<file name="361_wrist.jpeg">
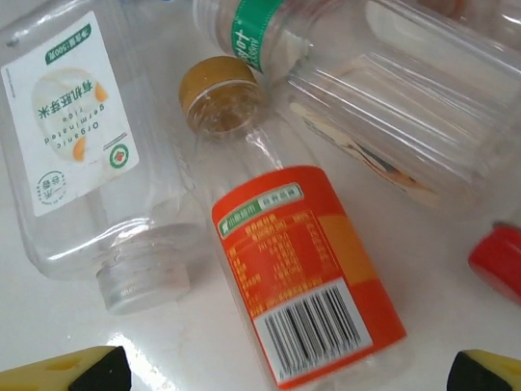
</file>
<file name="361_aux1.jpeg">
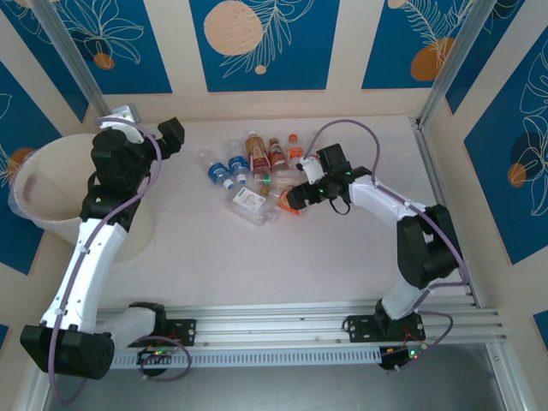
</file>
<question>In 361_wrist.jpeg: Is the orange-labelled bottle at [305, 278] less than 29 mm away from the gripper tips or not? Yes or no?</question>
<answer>no</answer>
